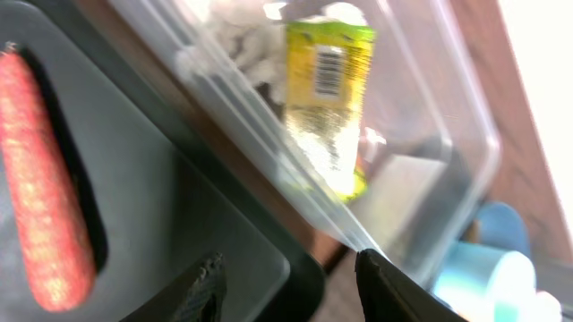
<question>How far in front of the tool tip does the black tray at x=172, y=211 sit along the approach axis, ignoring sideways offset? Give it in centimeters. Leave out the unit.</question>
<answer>8.6</answer>
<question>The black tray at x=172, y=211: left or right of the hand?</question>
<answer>left</answer>
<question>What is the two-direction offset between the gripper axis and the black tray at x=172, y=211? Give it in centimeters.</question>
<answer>left: 7.6 and down: 4.1</answer>
